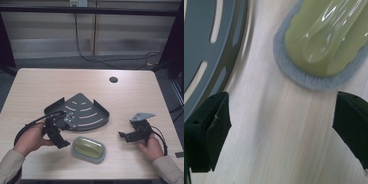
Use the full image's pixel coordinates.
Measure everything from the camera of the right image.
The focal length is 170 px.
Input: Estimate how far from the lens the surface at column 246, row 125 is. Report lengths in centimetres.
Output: Depth: 16.9 cm.
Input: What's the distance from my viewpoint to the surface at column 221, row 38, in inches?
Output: That's 6.7 in.
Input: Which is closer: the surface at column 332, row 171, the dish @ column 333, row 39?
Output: Should be the dish @ column 333, row 39.
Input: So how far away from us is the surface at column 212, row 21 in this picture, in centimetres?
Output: Close to 17.1 cm.
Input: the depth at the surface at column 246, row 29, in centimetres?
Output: Roughly 17.3 cm from the viewpoint.
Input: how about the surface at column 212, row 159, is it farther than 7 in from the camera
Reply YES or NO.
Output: NO.
